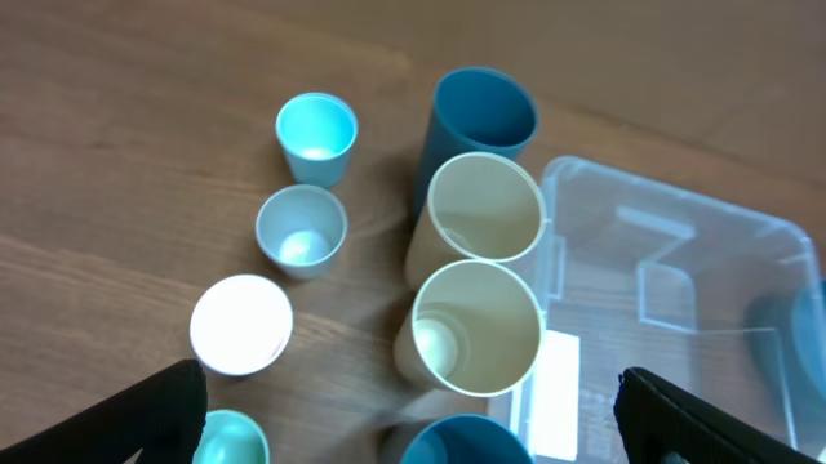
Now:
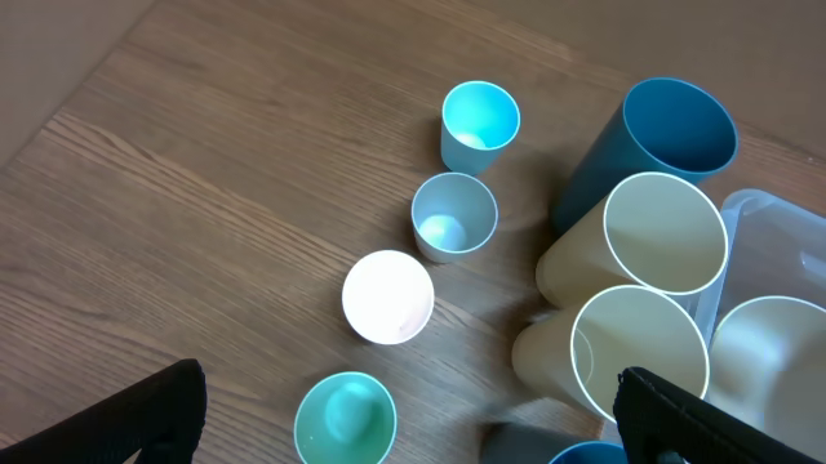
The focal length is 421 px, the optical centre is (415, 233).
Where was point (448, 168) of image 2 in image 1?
[302, 184]
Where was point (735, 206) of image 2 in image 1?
[552, 173]
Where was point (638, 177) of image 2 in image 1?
[455, 160]
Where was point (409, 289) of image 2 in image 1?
[265, 311]
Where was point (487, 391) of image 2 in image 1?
[375, 398]
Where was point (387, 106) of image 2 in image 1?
[230, 133]
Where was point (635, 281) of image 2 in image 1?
[466, 256]
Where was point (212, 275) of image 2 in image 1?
[45, 345]
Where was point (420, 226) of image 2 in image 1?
[276, 245]
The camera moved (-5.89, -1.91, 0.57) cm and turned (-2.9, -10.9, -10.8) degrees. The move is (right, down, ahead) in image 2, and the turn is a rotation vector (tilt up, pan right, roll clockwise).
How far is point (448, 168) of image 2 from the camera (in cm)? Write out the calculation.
Match in image 1: (302, 184)
Lens distortion: small
With the camera's turn undone = (302, 184) rotated by (2.9, 10.9, 10.8) degrees = (396, 152)
Shift in x = 396 - 448 = -52 px
Pixels from centre = 396 - 415 = -19 px
Depth = (focal length * move right - pixels from centre * move ahead) / shift = (421 * (-5.89) - (-19) * 0.57) / (-52) = (-2479.69 - (-10.83)) / (-52) = -2468.86 / (-52) = 47.5 cm
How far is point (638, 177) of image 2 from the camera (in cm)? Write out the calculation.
Match in image 1: (455, 160)
Lens distortion: small
With the camera's turn undone = (455, 160) rotated by (2.9, 10.9, 10.8) degrees = (555, 152)
Shift in x = 555 - 638 = -83 px
Pixels from centre = 555 - 415 = 140 px
Depth = (focal length * move right - pixels from centre * move ahead) / shift = (421 * (-5.89) - 140 * 0.57) / (-83) = (-2479.69 - 79.8) / (-83) = -2559.49 / (-83) = 30.8 cm
